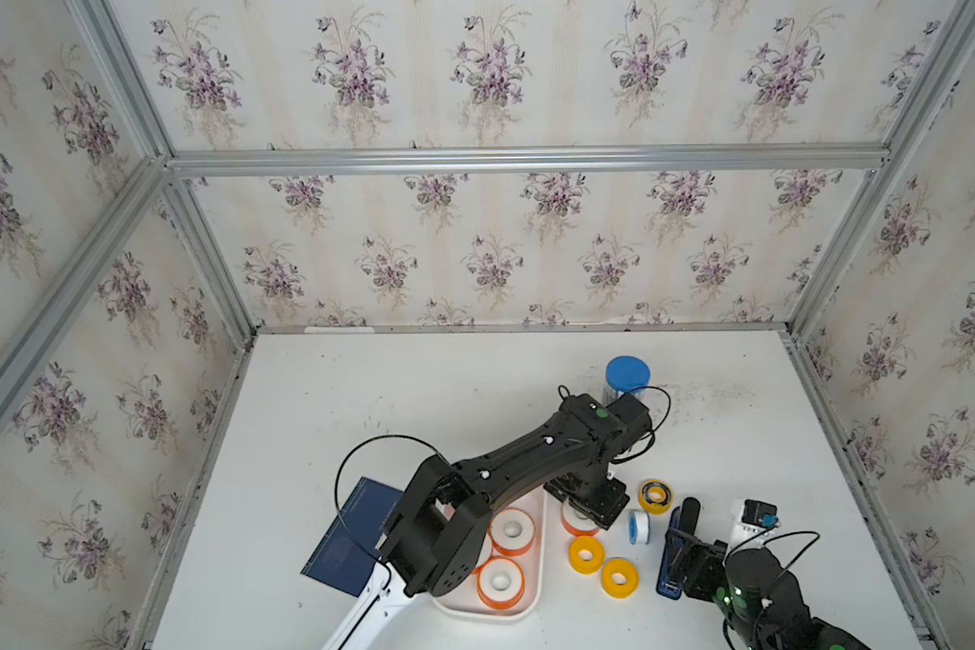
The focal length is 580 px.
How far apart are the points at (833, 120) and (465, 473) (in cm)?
85.8
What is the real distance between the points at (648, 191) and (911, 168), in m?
0.423
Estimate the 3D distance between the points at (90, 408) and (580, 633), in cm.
76.4
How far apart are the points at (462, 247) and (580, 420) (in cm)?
55.8
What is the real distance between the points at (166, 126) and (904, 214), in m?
1.222
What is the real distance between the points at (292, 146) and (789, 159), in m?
0.825
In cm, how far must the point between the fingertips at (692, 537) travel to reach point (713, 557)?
11.1
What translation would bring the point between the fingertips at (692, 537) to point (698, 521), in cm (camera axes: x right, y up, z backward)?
4.6, -0.4, -11.3
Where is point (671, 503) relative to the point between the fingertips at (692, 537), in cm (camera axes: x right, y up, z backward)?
0.9, 2.1, -13.3
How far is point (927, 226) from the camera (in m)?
0.933
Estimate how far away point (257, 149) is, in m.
0.970
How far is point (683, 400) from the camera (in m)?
1.120
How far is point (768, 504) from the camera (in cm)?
71.7
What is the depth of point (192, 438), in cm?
107.8
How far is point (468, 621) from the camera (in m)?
0.838
